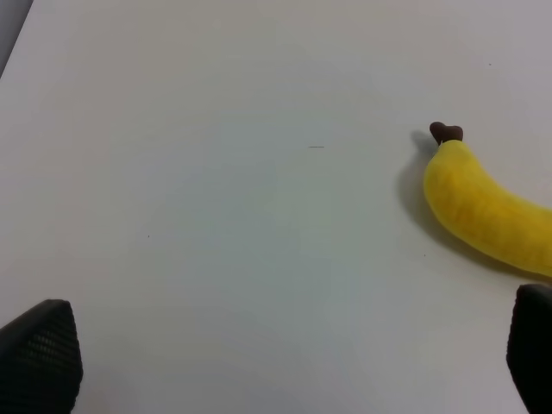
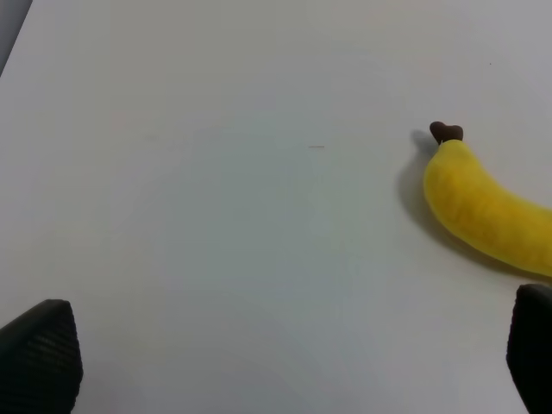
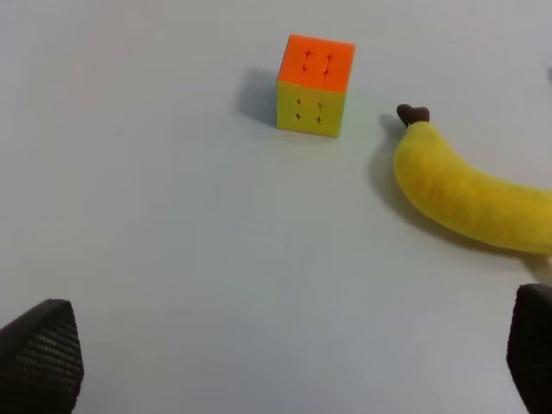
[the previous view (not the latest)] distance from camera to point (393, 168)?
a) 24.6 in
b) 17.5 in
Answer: b) 17.5 in
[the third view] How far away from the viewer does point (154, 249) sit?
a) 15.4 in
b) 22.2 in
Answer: a) 15.4 in
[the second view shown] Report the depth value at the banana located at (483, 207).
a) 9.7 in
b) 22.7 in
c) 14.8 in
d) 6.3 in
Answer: c) 14.8 in
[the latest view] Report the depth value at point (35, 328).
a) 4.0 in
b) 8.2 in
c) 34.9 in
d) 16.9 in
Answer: a) 4.0 in
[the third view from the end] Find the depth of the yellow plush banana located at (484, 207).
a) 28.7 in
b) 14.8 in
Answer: b) 14.8 in
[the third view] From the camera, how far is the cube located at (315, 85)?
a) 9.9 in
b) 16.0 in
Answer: b) 16.0 in
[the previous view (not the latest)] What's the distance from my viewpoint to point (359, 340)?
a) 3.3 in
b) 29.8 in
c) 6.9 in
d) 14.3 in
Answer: d) 14.3 in
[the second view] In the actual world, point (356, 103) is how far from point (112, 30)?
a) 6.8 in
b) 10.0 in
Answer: b) 10.0 in
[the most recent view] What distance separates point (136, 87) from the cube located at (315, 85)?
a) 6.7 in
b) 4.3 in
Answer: a) 6.7 in
